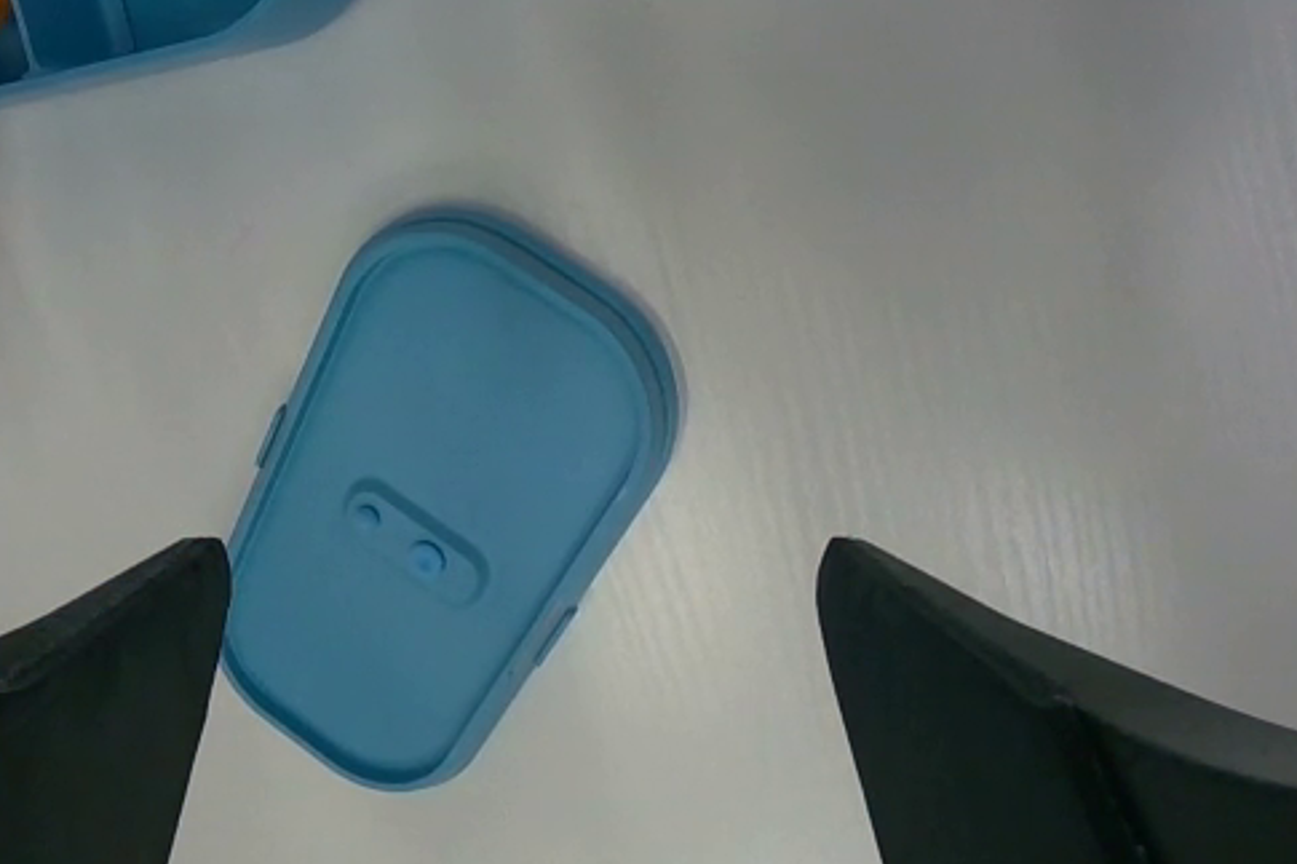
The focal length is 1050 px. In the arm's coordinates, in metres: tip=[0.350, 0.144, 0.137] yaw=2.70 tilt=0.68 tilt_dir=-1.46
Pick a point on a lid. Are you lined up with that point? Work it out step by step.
Lid: at (472, 440)
Where the gripper would land if lowered straight down: (723, 362)
Offset right in the picture ≈ -0.065 m
Offset up in the picture ≈ -0.025 m
Picture right, in the arm's axes = (cos(yaw), sin(yaw)) = (cos(2.70), sin(2.70)) = (-0.904, 0.427)
Picture up, in the arm's axes = (-sin(yaw), cos(yaw)) = (-0.427, -0.904)
Move = offset right * picture right + offset up * picture up = -0.065 * (-0.904, 0.427) + (-0.025) * (-0.427, -0.904) = (0.069, -0.005) m
Target = tip + move = (0.350, 0.144) + (0.069, -0.005) = (0.419, 0.139) m
Length of the move = sqrt(0.069^2 + (-0.005)^2) = 0.069 m
Lined up (within 0.02 m)? 0.069 >= 0.02, so no
